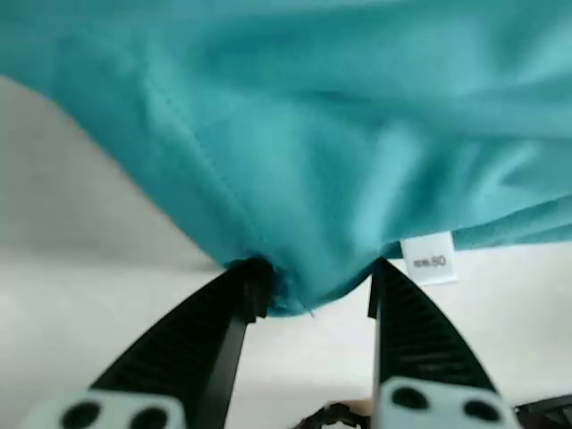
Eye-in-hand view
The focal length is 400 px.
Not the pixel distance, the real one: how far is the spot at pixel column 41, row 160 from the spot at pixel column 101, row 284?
4.5 centimetres.
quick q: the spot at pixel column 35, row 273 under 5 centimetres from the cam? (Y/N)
N.
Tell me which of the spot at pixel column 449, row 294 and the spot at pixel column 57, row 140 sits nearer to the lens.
The spot at pixel column 57, row 140.
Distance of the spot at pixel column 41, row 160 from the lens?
10.0 centimetres.
